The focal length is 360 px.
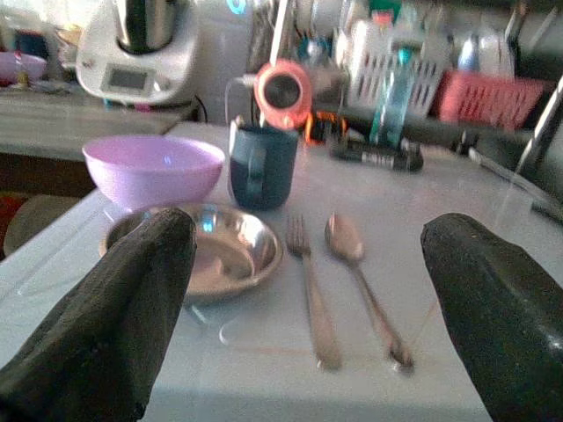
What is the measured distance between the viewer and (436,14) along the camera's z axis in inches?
39.41

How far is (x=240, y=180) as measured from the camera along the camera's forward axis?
0.389 metres

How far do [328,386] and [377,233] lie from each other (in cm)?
23.6

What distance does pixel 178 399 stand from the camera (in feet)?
0.634

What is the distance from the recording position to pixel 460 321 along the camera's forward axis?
0.082 m

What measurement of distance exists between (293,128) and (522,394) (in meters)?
0.835

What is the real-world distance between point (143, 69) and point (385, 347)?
887mm

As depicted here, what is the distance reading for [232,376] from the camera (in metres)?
0.205

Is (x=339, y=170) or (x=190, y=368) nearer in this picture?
(x=190, y=368)

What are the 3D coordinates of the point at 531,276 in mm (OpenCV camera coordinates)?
(47, 13, 67)

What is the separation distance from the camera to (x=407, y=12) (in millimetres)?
998

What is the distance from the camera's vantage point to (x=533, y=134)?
0.925 meters

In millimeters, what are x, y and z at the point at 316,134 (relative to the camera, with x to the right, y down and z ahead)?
(76, -161, 805)

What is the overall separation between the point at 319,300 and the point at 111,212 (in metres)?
0.236

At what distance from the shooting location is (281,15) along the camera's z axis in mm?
800

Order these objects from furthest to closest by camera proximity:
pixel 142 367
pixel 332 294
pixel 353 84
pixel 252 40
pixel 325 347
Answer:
pixel 252 40 > pixel 353 84 > pixel 332 294 > pixel 325 347 > pixel 142 367

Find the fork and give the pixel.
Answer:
[309,287]

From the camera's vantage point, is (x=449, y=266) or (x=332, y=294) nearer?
(x=449, y=266)
